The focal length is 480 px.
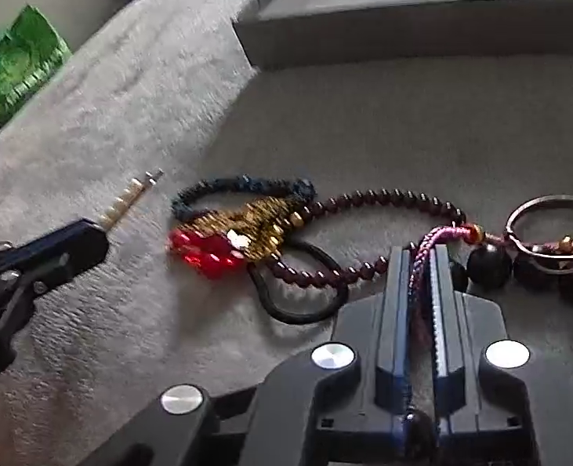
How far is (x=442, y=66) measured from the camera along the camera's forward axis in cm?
23.2

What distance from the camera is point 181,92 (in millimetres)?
339

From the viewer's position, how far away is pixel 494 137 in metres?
0.188

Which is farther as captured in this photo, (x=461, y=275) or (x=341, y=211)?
(x=341, y=211)

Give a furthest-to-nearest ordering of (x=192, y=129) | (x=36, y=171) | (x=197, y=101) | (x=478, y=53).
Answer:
(x=36, y=171), (x=197, y=101), (x=192, y=129), (x=478, y=53)

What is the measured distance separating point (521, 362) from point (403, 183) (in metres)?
0.128

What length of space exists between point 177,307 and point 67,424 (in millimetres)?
80

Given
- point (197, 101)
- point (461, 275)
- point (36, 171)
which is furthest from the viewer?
point (36, 171)

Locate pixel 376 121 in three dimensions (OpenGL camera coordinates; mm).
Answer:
(43, 53, -225)

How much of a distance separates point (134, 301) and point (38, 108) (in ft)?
1.200

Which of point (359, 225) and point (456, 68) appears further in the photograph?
point (456, 68)

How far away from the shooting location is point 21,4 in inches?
48.56

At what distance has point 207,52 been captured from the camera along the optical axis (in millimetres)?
371

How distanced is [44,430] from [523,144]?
0.824 feet

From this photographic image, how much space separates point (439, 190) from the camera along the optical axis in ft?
0.603

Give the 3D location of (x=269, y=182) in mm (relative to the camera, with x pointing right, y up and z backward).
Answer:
(-8, 23, -225)

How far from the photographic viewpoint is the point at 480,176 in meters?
0.179

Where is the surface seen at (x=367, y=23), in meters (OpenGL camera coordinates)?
(0.041, 0.112, -0.239)

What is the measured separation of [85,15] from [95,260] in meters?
1.516

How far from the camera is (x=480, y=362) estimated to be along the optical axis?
0.262ft

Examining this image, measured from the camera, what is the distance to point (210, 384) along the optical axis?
0.160 metres

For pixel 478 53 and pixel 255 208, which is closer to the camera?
pixel 255 208

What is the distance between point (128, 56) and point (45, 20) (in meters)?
1.013
